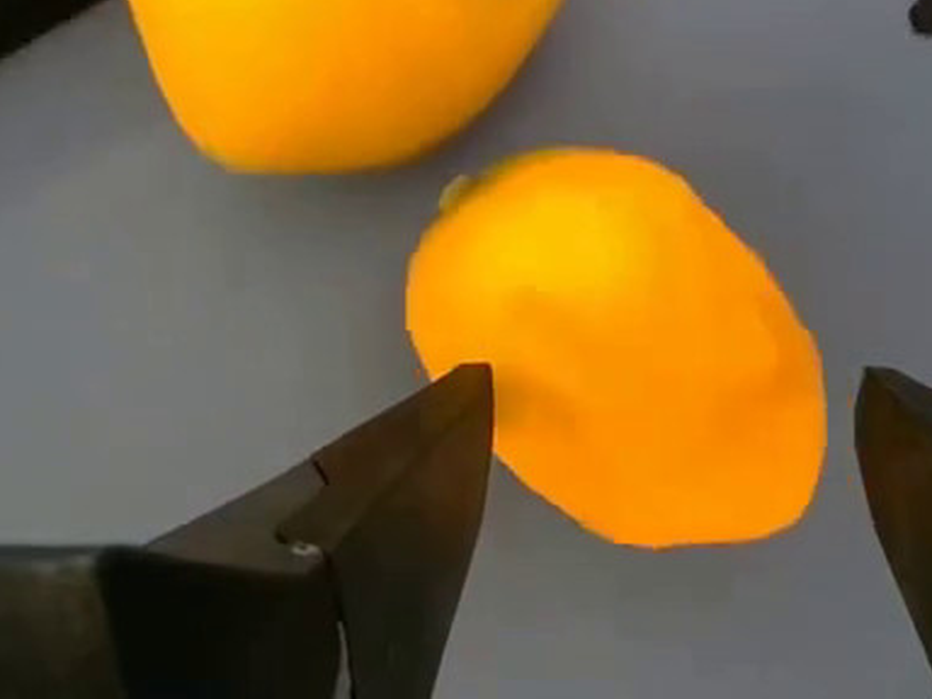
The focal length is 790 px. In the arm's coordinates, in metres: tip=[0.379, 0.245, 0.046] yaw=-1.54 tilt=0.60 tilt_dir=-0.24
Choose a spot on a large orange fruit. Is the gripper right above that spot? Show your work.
Large orange fruit: at (588, 285)
Going straight down, the gripper lands at: (652, 408)
Gap right in the image ≈ -0.009 m
Gap up in the image ≈ 0.017 m
Image right, in the arm's axes = (cos(yaw), sin(yaw)) = (cos(-1.54), sin(-1.54)) = (0.031, -1.000)
Image up, in the arm's axes = (-sin(yaw), cos(yaw)) = (1.000, 0.031)
Move = gap right × image right + gap up × image up = -0.009 × (0.031, -1.000) + 0.017 × (1.000, 0.031) = (0.017, 0.010) m
New position = tip + move = (0.379, 0.245) + (0.017, 0.010) = (0.396, 0.255) m
Distance to move = √(0.017² + 0.010²) = 0.01972 m
Lined up (within 0.02 m)? 0.01972 < 0.02, so yes
